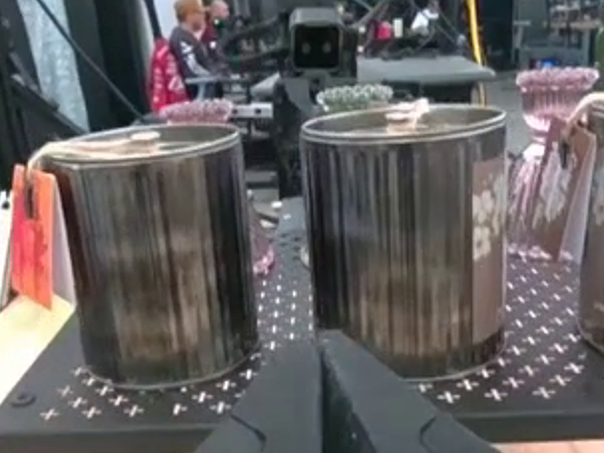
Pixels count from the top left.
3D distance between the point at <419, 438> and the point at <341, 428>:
17 millimeters
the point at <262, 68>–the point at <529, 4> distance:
4873 millimeters
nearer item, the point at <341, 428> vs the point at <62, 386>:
the point at <341, 428>
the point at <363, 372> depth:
87 millimeters
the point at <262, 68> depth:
602 millimeters
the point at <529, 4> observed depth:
4925 millimeters
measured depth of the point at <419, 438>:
69 millimeters
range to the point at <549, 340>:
261 millimeters
